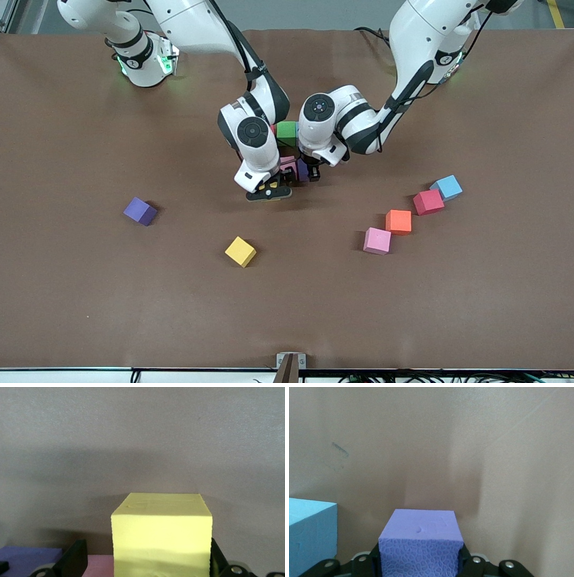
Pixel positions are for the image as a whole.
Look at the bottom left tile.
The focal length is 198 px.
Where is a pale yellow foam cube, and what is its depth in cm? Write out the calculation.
Position in the image: (162, 536)
Opposite edges: (112, 542), (211, 542)
Size in the image = 211 - 112 = 99 px
Real size ≈ 6.0 cm
Depth = focal length · real size / size in the image = 198 · 6.0 / 99 = 12.0 cm
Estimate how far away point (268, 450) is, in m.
0.17
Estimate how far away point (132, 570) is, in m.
0.12
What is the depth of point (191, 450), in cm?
17.1
